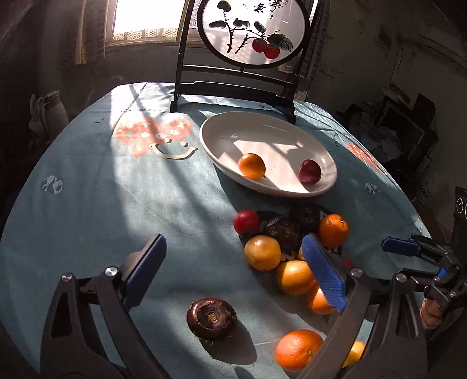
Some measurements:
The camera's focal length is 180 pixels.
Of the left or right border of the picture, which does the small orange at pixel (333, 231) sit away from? left
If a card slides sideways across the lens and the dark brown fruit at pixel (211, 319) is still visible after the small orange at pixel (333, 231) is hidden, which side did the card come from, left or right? right
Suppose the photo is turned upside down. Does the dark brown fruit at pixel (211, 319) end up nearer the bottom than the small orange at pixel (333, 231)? no
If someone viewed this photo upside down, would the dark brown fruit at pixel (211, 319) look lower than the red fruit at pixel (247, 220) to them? no
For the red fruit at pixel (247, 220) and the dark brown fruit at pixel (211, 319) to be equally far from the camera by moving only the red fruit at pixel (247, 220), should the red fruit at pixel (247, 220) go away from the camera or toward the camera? toward the camera
